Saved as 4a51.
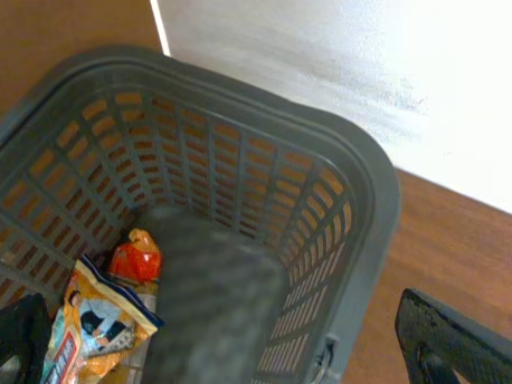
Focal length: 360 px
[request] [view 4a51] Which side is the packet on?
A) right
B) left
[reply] B
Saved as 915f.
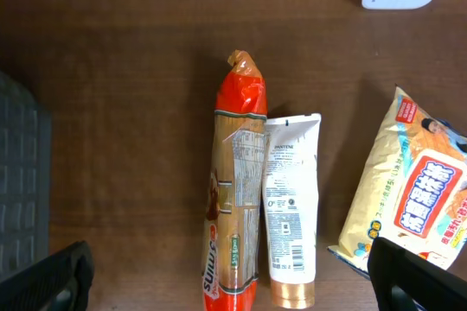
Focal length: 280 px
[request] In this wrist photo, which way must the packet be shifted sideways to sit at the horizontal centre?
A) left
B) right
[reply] A
